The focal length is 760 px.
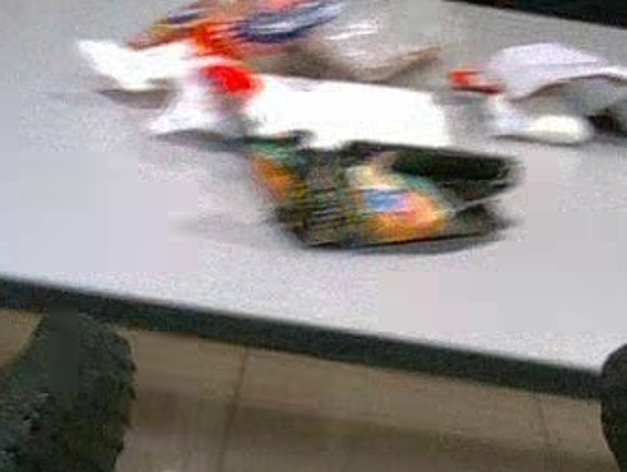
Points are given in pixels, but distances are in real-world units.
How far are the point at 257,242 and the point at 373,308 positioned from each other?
0.06 m

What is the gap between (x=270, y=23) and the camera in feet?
1.50

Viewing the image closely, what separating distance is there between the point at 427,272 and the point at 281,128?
118 mm

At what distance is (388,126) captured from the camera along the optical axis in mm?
415

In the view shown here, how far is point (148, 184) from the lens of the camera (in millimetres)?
364

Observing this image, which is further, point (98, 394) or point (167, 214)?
point (167, 214)

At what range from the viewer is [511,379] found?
294mm

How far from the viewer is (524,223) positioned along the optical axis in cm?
38.3

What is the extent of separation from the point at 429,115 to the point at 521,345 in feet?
0.61

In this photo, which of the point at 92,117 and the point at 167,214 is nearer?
the point at 167,214

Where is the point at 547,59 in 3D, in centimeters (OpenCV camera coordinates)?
(16.4, -12.4, 54.0)

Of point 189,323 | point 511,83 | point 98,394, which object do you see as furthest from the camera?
point 511,83

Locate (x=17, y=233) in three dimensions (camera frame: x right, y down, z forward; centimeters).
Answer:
(-12.1, -0.1, 30.9)

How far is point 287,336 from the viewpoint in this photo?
0.29m

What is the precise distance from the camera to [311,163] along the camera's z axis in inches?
13.22

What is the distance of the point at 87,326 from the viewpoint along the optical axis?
95 mm

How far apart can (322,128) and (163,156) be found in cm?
8.4

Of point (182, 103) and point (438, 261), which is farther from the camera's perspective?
point (182, 103)

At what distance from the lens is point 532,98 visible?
507mm

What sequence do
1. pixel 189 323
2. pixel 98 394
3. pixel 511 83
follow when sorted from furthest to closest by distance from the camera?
1. pixel 511 83
2. pixel 189 323
3. pixel 98 394

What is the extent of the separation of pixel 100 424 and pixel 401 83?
47.0cm

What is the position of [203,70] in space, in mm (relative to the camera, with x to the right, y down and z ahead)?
(-59, -88, 410)

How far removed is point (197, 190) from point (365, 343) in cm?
12.5
